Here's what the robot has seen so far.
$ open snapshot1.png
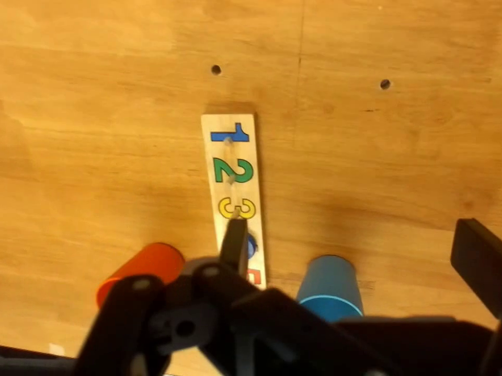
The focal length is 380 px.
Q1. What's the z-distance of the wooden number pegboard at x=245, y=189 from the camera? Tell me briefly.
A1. 41.1 cm from the camera.

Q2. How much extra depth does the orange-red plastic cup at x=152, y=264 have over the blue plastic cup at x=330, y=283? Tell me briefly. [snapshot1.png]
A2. Depth difference is 6.3 cm.

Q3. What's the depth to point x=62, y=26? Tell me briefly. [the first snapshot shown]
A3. Somewhere near 39.9 cm.

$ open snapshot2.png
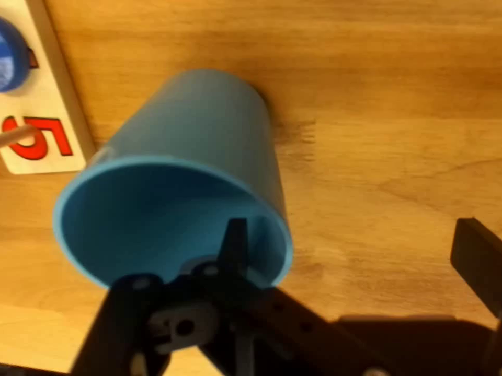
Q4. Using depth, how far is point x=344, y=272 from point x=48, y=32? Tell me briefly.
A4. Best guess: 20.2 cm.

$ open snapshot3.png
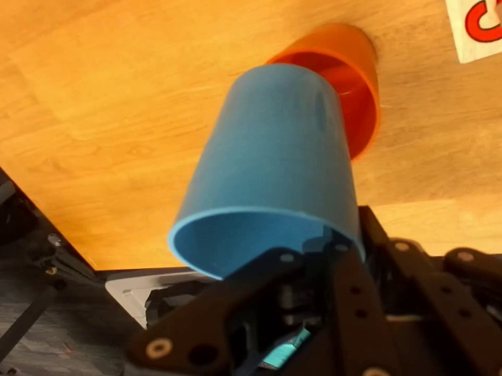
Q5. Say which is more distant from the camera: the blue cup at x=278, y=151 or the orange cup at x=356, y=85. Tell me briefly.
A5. Farther: the orange cup

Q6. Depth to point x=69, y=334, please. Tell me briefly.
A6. It's about 266.9 cm away.

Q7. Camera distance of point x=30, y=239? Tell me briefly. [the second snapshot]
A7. It's roughly 27.9 cm from the lens.

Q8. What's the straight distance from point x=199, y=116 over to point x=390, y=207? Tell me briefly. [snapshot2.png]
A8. The distance is about 11.3 cm.

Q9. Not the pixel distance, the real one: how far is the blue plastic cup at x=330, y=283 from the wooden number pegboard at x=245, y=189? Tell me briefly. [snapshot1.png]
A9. Close to 13.2 cm.

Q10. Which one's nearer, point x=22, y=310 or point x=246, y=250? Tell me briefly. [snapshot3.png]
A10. Should be point x=246, y=250.

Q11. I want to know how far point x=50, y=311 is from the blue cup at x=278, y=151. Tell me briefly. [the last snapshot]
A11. It comes to 279.7 cm.

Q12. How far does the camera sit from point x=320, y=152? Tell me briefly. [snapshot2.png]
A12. 19.3 cm, roughly.

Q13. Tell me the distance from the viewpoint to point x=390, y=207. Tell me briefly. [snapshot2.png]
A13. 19.5 cm, roughly.

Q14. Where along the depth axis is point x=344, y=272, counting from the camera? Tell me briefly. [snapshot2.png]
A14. 22.0 cm or so.

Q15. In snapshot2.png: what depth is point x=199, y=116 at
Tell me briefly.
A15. Maybe 13.8 cm.

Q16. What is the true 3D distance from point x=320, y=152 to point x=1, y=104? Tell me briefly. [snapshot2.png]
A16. roughly 17.3 cm

